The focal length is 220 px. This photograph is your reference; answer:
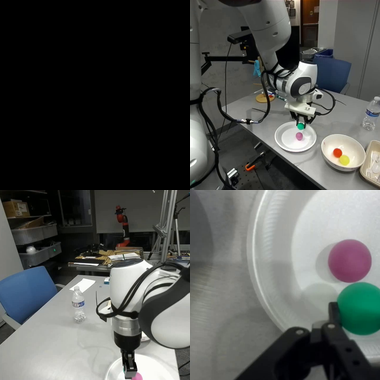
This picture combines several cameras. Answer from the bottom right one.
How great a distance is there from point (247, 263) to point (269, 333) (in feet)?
0.26

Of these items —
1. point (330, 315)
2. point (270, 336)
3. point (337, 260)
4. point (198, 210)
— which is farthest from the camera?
point (270, 336)

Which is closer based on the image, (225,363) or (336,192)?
(336,192)

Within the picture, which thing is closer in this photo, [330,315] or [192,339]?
[330,315]

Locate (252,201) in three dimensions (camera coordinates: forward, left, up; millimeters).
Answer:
(206, 29, 76)

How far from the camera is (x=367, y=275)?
0.22 metres

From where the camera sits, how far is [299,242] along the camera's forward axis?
211 mm

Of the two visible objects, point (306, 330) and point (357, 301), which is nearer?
point (306, 330)

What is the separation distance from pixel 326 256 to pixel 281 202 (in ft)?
0.21

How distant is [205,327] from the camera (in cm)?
24.7

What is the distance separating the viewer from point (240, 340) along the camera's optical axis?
9.83 inches

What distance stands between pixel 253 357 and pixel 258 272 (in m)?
0.11

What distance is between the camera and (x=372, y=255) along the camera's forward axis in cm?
21.0

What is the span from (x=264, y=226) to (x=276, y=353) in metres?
0.12

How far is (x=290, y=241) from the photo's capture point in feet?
0.69

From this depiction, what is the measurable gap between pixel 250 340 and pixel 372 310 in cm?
15.2

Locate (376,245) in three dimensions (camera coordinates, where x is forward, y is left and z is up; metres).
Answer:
(0.207, -0.091, 0.040)

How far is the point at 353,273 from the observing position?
18.2 centimetres

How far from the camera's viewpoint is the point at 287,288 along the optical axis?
0.716 feet

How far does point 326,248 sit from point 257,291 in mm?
78

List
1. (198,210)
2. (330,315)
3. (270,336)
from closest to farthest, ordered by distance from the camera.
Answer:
1. (330,315)
2. (198,210)
3. (270,336)

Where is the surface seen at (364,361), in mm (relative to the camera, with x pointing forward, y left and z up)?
(86, -33, -32)

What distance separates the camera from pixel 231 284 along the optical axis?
9.10 inches
